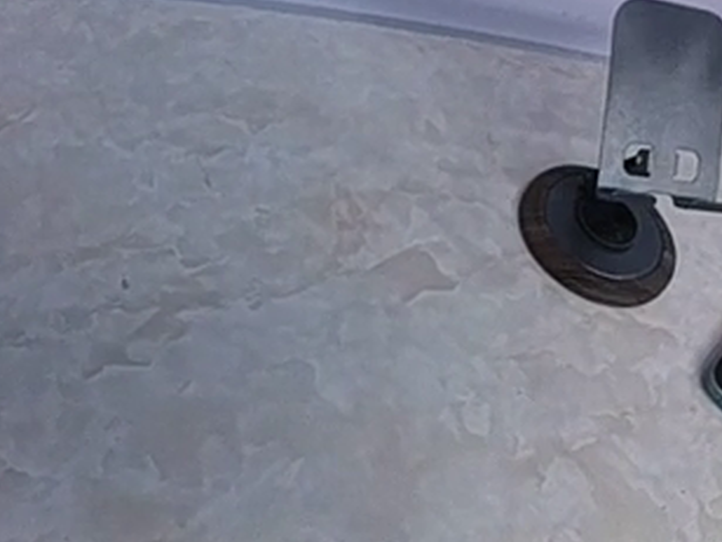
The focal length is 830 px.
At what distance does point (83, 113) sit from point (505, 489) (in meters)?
0.278

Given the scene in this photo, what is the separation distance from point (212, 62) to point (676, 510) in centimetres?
33.9

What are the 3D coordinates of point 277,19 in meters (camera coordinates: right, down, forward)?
(-0.051, -0.153, 0.489)

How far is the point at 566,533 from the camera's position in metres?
0.334

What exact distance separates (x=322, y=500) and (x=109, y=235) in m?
0.155

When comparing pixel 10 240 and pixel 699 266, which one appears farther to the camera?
pixel 699 266

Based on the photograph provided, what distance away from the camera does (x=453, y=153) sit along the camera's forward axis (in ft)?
1.494

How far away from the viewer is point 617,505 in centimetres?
34.7

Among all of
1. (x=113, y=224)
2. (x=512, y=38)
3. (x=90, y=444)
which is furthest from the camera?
(x=512, y=38)

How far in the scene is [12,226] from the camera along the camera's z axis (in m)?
0.360

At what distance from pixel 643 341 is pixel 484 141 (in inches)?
5.73

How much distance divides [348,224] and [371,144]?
0.059 meters

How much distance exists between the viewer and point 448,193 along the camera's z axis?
43.5cm

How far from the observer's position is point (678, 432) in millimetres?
377

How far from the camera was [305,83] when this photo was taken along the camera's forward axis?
1.516 feet

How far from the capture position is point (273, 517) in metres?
0.311

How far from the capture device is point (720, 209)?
14.67 inches

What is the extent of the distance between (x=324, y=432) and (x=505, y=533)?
3.37 inches

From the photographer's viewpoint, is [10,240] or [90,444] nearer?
[90,444]

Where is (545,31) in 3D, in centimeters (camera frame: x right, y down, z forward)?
(13.1, -16.7, 55.9)

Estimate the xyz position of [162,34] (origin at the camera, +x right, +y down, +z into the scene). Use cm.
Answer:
(-11.6, -13.7, 46.1)

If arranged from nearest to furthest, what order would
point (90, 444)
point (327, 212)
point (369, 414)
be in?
point (90, 444), point (369, 414), point (327, 212)

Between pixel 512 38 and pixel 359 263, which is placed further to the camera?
pixel 512 38
